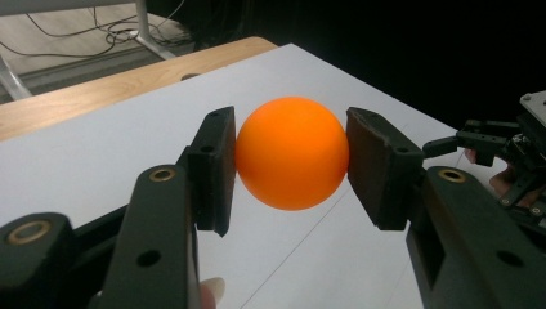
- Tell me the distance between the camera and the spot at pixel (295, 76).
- approximately 0.52 m
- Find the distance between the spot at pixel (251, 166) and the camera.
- approximately 0.10 m
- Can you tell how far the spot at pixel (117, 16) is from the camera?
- approximately 2.14 m
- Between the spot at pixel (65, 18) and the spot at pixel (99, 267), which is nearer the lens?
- the spot at pixel (99, 267)
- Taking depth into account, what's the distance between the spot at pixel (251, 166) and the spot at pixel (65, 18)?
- approximately 2.58 m
